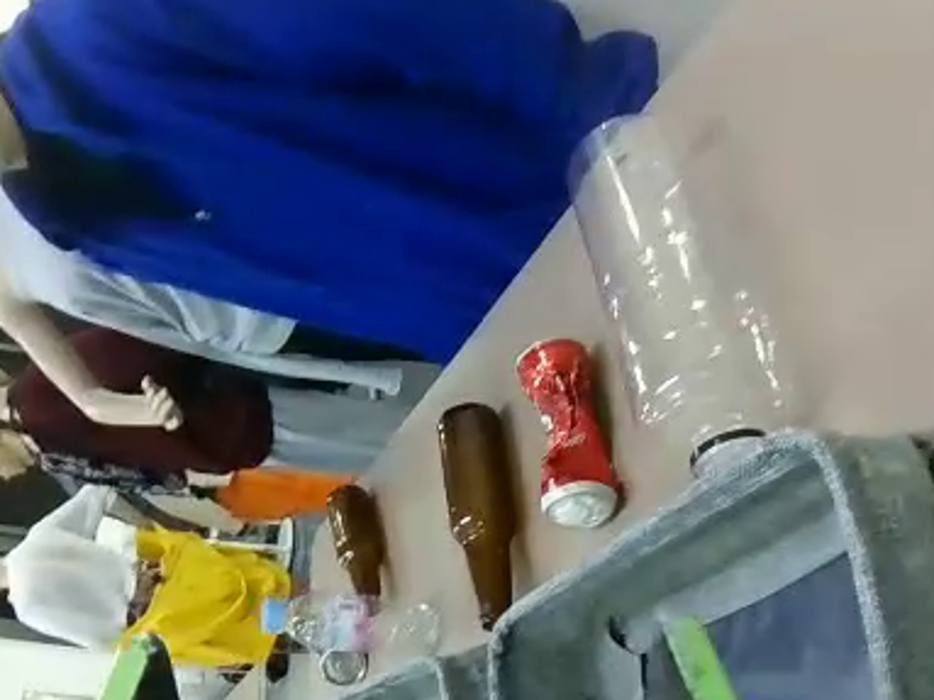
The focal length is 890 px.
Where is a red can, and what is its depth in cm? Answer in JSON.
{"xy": [569, 432], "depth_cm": 57.8}
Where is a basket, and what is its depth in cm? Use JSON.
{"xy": [854, 550], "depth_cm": 26.9}
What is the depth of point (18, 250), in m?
1.171
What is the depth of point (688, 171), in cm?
53.5
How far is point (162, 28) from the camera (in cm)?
70.5
